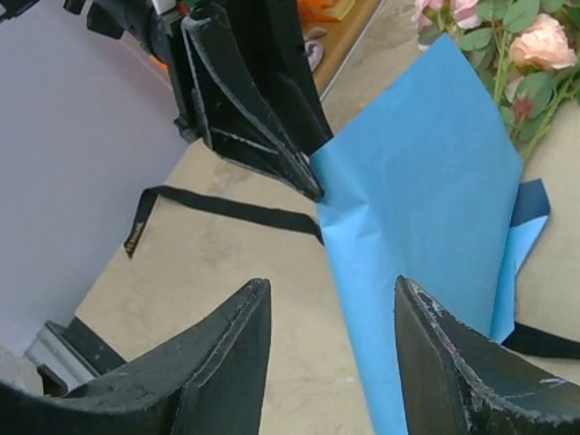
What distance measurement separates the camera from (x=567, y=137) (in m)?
0.493

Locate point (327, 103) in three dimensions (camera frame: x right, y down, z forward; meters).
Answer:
(0.052, -0.156, 0.732)

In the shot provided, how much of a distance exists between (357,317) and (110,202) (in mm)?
585

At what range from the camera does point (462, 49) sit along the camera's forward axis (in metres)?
0.560

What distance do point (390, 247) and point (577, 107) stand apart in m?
0.297

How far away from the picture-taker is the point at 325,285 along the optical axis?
0.572 m

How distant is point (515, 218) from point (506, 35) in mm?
197

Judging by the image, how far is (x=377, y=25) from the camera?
76.0 centimetres

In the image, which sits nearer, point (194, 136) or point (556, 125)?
point (194, 136)

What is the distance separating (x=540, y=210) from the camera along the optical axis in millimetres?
465

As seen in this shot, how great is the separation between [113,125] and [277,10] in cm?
57.3

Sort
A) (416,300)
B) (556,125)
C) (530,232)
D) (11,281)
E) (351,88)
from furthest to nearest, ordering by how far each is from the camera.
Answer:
1. (11,281)
2. (351,88)
3. (556,125)
4. (530,232)
5. (416,300)

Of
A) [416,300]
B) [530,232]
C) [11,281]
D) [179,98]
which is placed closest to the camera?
[416,300]

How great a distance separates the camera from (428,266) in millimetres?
371

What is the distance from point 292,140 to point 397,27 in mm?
492

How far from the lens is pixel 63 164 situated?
2.563 ft

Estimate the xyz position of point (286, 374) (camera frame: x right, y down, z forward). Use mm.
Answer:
(-3, 160, 541)

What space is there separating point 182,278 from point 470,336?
65.0cm

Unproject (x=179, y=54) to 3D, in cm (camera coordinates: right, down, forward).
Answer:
(-6.1, -9.0, 30.3)

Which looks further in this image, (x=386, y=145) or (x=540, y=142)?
(x=540, y=142)

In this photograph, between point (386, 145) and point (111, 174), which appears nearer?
point (386, 145)

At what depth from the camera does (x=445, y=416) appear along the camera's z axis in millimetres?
78

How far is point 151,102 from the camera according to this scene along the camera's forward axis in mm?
842
